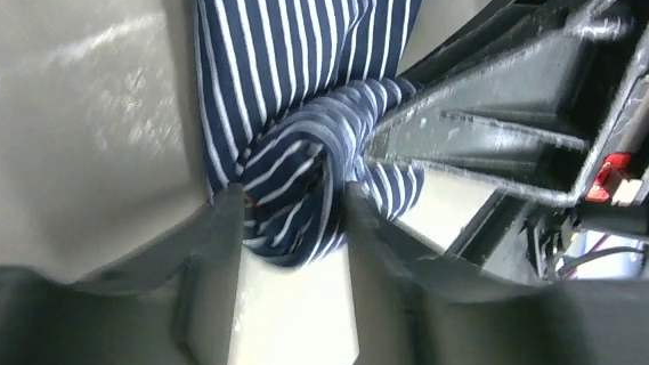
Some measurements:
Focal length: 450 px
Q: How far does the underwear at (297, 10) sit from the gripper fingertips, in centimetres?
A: Close to 6.1 centimetres.
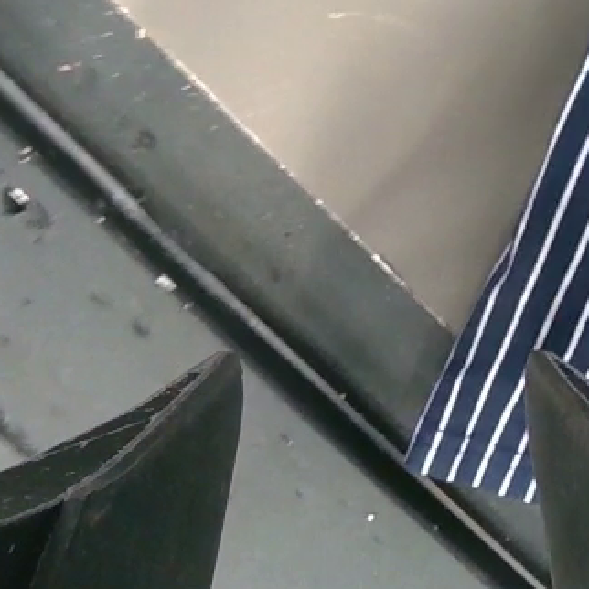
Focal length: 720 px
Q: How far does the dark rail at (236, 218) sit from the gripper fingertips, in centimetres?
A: Close to 6.0 centimetres.
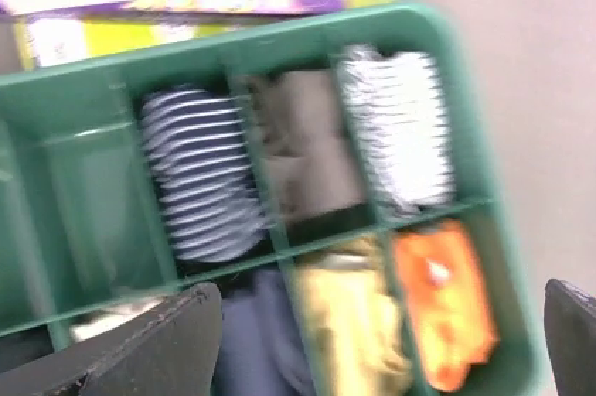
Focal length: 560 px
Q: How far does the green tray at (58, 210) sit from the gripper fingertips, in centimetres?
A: Close to 26.8 centimetres.
